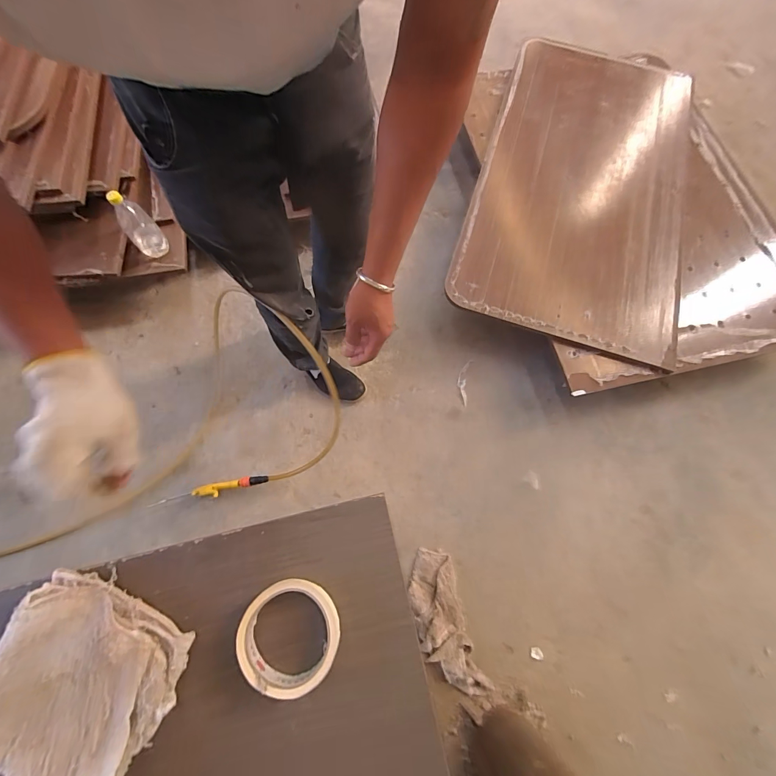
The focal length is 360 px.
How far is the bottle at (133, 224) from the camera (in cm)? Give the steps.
Edges: (110, 190), (163, 256)
True span ≈ 23.0 cm
Span in pixels = √((163 - 110)² + (256 - 190)²) = 85 px
Depth = focal length · true span / span in pixels = 360 · 23.0 / 85 = 97.4 cm
